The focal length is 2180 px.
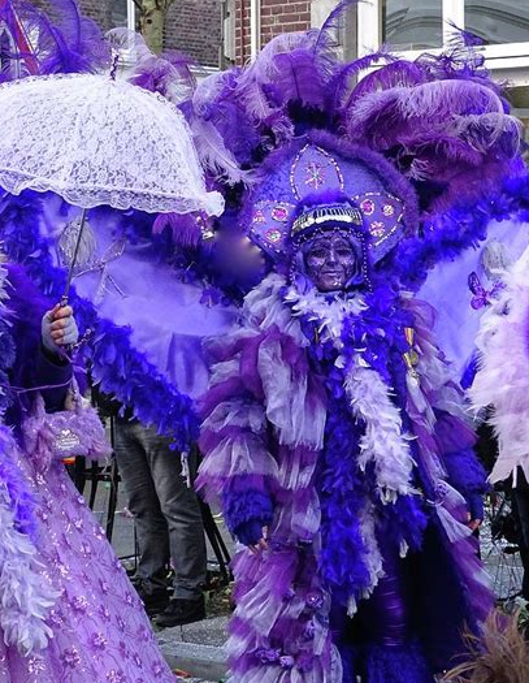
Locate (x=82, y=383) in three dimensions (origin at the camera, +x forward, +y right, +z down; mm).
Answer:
(6877, -572, 131)

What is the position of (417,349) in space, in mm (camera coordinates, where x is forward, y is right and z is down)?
(6543, 459, 23)

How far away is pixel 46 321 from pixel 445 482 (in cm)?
129

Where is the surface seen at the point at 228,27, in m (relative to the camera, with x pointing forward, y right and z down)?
(23.50, -0.39, -3.37)

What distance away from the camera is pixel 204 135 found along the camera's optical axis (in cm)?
692

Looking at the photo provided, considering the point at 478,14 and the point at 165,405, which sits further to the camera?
the point at 478,14

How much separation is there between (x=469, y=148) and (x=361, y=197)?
1.95 ft

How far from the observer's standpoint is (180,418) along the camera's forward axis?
6.94m

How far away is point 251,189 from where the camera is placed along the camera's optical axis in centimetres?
686

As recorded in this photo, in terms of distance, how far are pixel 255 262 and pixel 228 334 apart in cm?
35

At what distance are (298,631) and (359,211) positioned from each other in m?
1.30

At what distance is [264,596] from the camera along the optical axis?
6298 millimetres

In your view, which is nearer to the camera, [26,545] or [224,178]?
[26,545]

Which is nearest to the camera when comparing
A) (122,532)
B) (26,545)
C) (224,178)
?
(26,545)

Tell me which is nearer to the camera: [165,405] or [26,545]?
[26,545]

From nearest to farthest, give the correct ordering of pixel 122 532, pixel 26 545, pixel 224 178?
1. pixel 26 545
2. pixel 224 178
3. pixel 122 532

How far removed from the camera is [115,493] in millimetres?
11416

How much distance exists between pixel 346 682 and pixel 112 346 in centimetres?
135

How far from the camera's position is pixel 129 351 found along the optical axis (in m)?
6.96

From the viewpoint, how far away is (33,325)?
6.39 m

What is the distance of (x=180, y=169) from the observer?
597cm

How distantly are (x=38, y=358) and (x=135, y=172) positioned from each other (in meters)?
0.78

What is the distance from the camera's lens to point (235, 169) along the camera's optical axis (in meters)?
6.84
